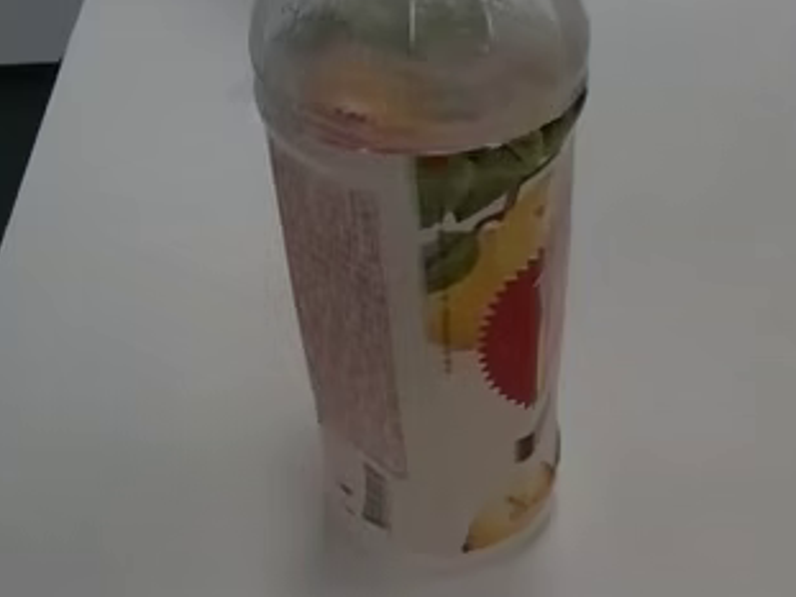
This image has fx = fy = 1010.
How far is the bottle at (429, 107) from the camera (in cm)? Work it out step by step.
Real span ≈ 6.2 cm
Opposite edges: (259, 107), (579, 107)
Apparent span = 579 - 259 = 320 px
Depth = focal length · real span / apparent span = 1010 · 6.2 / 320 = 19.6 cm
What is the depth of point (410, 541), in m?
0.276
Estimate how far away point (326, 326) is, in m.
0.230
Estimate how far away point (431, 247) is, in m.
0.202
